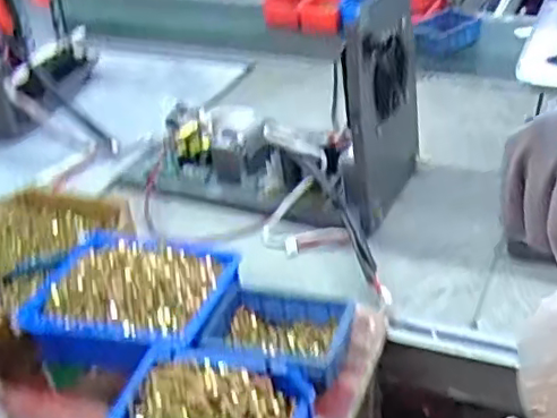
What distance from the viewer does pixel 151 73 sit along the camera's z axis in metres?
1.593

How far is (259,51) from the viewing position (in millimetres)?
1490

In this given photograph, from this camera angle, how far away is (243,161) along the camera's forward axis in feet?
3.559

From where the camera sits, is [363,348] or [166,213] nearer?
[363,348]

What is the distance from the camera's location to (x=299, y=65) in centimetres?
144.2

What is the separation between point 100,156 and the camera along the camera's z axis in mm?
1197

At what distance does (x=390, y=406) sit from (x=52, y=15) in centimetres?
91.3

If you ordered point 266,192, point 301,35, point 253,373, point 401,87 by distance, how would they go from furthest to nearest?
point 301,35 → point 266,192 → point 401,87 → point 253,373

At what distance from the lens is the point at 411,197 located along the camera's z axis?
3.354ft

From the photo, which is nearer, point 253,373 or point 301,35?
point 253,373

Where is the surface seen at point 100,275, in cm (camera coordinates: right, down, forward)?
(-18.5, 7.0, 78.7)

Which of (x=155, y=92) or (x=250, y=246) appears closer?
(x=250, y=246)

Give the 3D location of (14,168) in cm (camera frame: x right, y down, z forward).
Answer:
(-44.9, -7.2, 130.4)

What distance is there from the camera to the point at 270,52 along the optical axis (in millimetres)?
1493

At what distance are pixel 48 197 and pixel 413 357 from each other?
538mm

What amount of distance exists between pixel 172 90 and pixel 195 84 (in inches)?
2.22

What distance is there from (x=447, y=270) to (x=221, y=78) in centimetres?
89.0

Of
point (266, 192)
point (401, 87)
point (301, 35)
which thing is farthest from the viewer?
point (301, 35)

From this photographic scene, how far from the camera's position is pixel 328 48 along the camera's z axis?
148.9 cm

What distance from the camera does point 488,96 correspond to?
48.96 inches

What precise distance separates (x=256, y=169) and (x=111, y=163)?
0.240m

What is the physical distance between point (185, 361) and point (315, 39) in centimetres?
98.6

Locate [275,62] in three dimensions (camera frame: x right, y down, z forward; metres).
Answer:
(-0.003, -0.298, 1.446)
